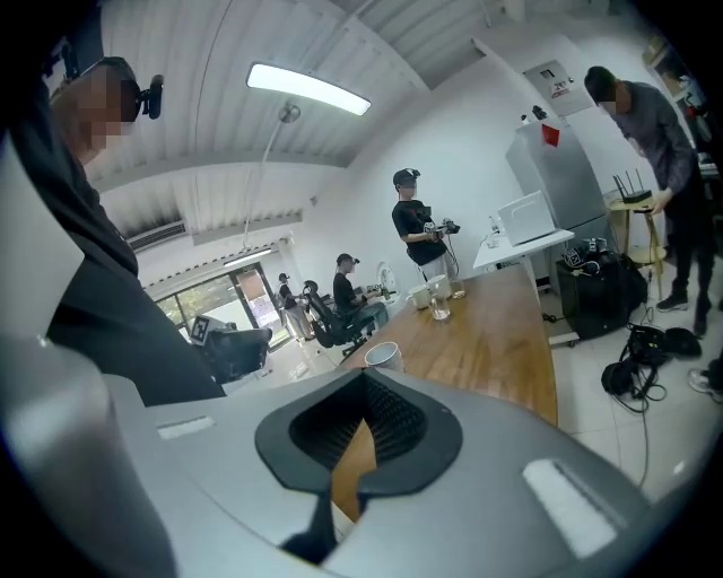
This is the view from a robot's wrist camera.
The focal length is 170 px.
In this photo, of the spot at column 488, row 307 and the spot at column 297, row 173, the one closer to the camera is the spot at column 488, row 307.
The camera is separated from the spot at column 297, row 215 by three hundred eighty-four centimetres.
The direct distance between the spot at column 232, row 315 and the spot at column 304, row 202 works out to three hundred fifty-three centimetres.
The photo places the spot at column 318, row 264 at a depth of four hundred three centimetres.
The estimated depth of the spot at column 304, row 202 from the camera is three hundred forty-seven centimetres.
